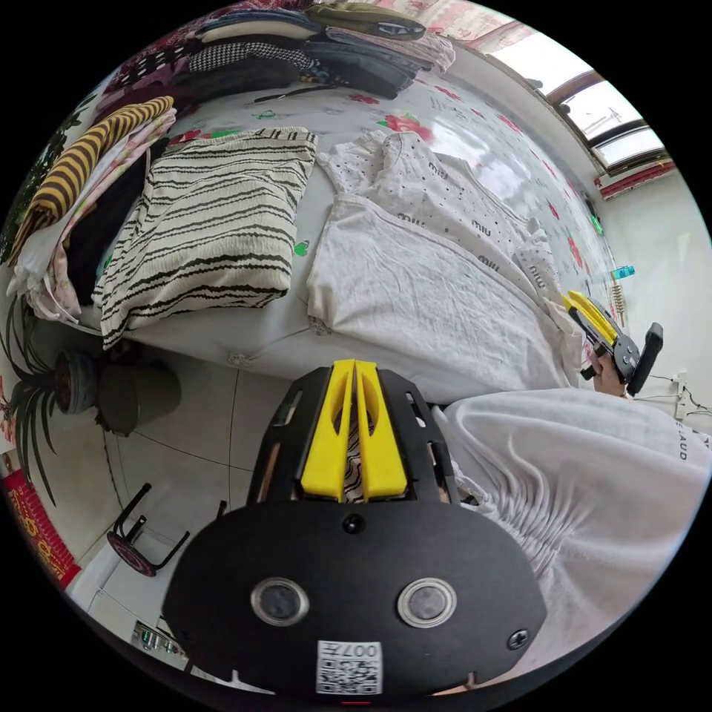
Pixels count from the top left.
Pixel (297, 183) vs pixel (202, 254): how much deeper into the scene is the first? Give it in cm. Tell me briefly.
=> It's 6.3 cm farther away.
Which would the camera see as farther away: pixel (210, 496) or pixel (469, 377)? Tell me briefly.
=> Pixel (210, 496).
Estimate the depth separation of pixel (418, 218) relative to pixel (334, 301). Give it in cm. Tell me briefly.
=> It's 5.6 cm deeper.
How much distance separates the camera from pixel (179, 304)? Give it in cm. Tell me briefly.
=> About 15.8 cm from the camera.
